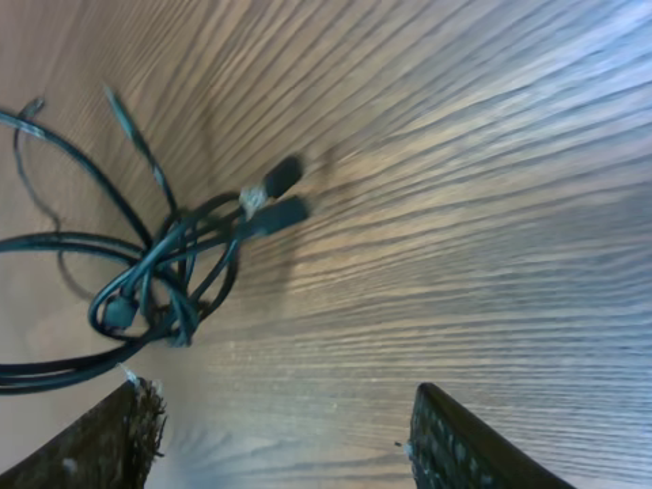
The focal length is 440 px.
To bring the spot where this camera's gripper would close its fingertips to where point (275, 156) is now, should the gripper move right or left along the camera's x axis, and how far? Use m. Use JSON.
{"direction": "left", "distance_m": 0.021}

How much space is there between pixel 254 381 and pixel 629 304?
24.5 cm

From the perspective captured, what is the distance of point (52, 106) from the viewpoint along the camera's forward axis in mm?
422

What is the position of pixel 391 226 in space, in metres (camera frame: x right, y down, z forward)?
(0.031, -0.009, 0.214)

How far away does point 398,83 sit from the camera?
7.50 inches

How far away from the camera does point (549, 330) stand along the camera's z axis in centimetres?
18.2

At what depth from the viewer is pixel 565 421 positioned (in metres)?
0.19

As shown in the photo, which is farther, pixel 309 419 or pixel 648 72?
pixel 309 419

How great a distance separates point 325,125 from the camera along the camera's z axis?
0.22m

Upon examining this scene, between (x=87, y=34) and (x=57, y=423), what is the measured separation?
0.78 m

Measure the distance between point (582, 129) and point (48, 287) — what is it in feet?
2.20

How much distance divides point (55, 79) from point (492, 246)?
1.389ft

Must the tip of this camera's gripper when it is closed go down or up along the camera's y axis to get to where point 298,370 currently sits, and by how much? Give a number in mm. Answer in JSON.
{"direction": "down", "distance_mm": 49}

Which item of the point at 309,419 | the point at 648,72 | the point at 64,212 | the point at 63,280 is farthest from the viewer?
the point at 63,280

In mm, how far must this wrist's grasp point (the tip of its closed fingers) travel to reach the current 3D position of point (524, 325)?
129

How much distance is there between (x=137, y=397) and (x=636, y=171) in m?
0.16

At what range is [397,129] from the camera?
19.7 centimetres

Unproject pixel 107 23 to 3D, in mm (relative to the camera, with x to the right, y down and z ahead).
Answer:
(-164, -166, 316)

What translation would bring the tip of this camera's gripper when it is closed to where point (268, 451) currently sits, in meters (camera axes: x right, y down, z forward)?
(-0.038, 0.129, 0.250)

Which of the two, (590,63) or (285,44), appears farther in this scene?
(285,44)

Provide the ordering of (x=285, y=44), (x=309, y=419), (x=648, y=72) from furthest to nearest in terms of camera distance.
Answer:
1. (x=309, y=419)
2. (x=285, y=44)
3. (x=648, y=72)

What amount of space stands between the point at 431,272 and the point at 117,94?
0.28 m

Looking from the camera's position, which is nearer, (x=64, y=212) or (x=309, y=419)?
(x=309, y=419)

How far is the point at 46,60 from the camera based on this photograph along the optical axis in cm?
40.1

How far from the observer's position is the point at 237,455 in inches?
14.97

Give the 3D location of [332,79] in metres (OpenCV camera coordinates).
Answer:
(0.003, -0.078, 0.210)

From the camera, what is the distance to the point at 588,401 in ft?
0.59
